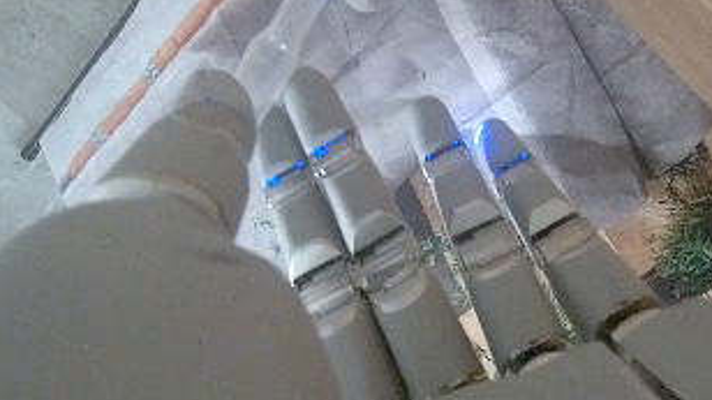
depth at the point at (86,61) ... 107.1 centimeters.
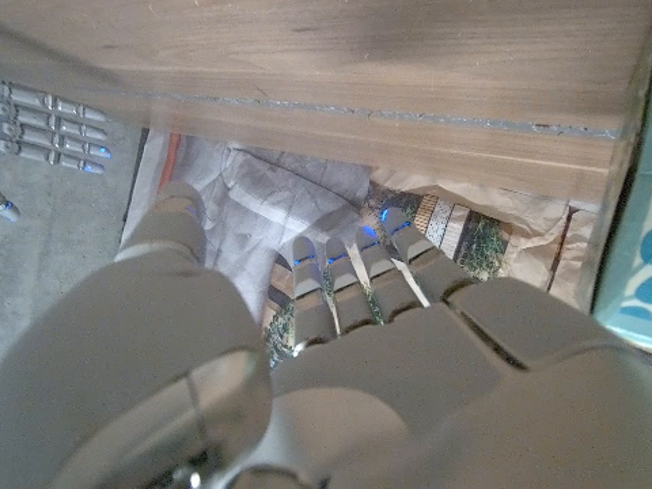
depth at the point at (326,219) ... 67.9 centimeters.
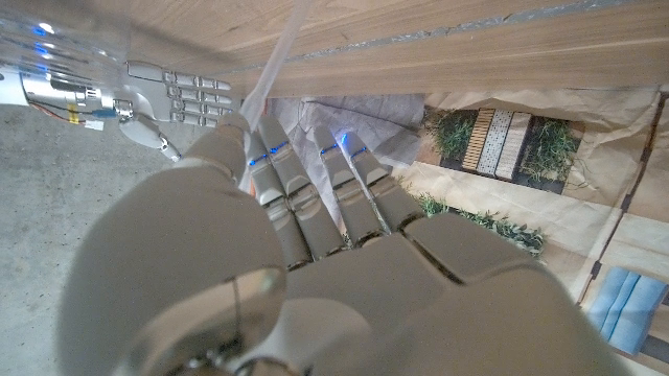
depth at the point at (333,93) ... 66.9 centimeters.
